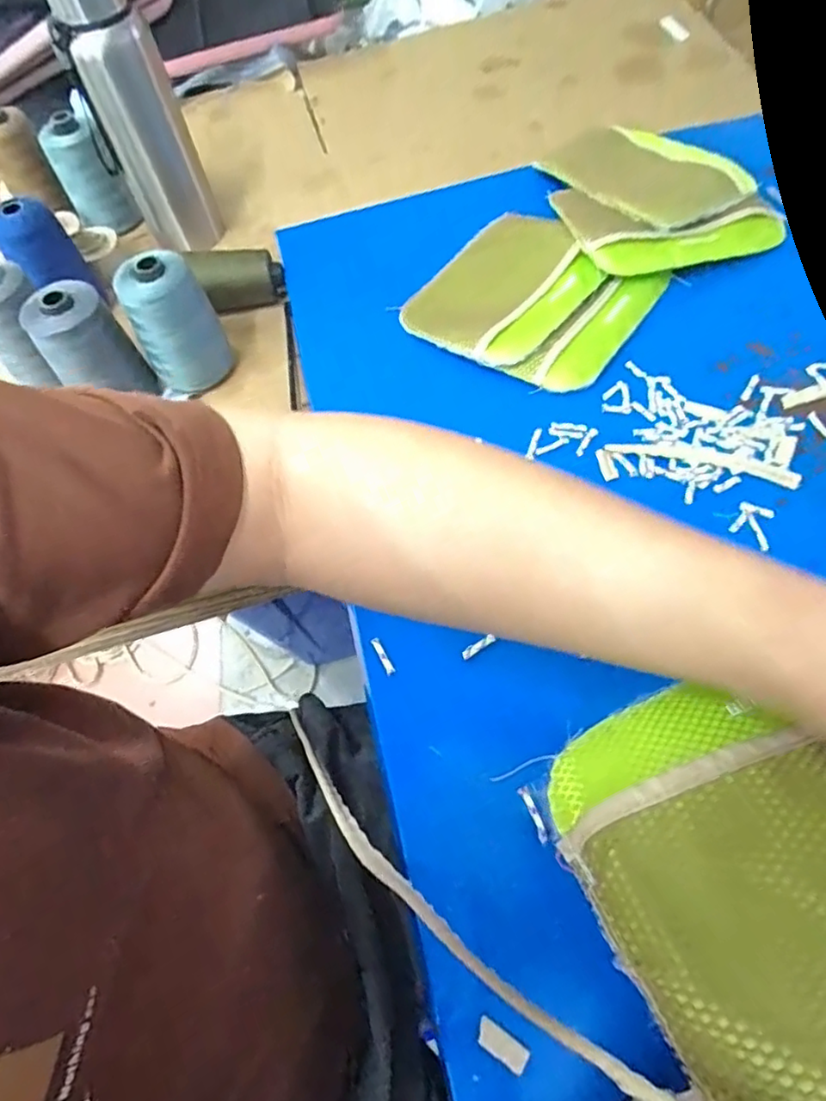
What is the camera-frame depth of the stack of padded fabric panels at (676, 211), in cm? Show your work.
Edges: (559, 217), (756, 180)
Actual size across the line of sight ~ 19.9 cm
Apparent size = sqrt((756 - 559)**2 + (217 - 180)**2) = 200 px
Focal length ~ 610 px
Distance from the camera = focal length * actual size / apparent size = 610 * 19.9 / 200 = 60.7 cm
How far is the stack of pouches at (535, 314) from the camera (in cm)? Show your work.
Edges: (400, 322), (671, 276)
Actual size across the line of sight ~ 24.9 cm
Apparent size = sqrt((671 - 400)**2 + (322 - 276)**2) = 275 px
Distance from the camera = focal length * actual size / apparent size = 610 * 24.9 / 275 = 55.2 cm
